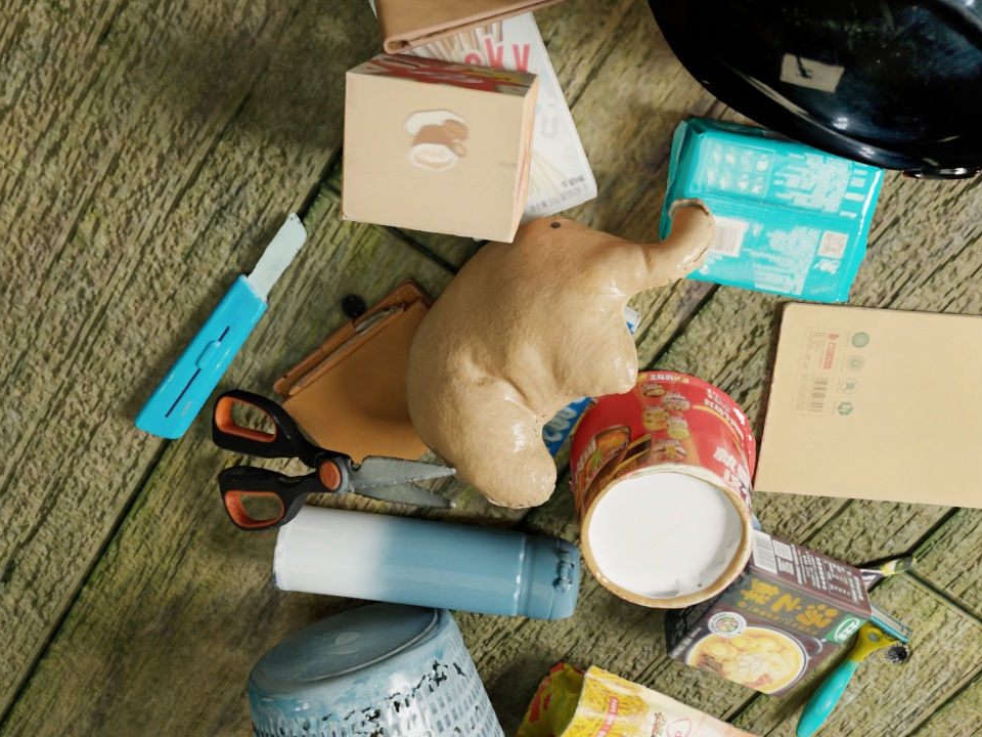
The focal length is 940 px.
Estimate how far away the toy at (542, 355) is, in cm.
56.6
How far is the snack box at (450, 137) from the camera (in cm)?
51.8
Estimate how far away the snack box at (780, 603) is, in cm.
68.5
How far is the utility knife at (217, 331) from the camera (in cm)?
64.5
